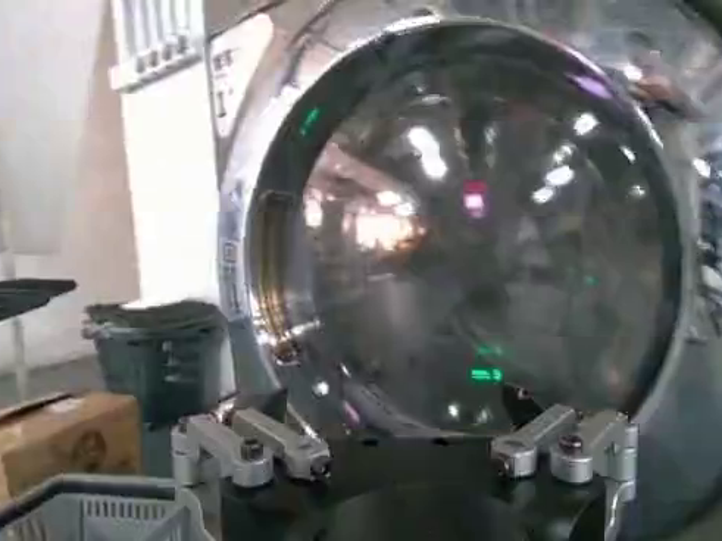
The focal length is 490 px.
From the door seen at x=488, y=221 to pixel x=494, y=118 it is 8.9 centimetres.
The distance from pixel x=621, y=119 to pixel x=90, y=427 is 123.4 centimetres.
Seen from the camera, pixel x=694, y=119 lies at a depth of 31.9 centimetres.
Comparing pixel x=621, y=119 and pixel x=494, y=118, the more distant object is pixel x=494, y=118.
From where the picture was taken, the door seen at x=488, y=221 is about 44.0 centimetres away.
